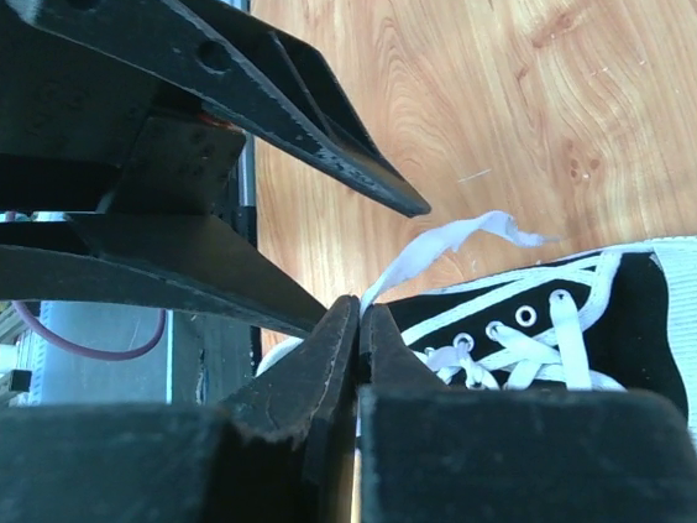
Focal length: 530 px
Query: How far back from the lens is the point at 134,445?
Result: 3.4 cm.
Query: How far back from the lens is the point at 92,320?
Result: 67.7 cm.
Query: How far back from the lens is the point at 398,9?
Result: 39.9 cm.
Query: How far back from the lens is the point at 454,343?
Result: 23.0 cm.
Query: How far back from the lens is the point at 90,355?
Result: 42.1 cm.
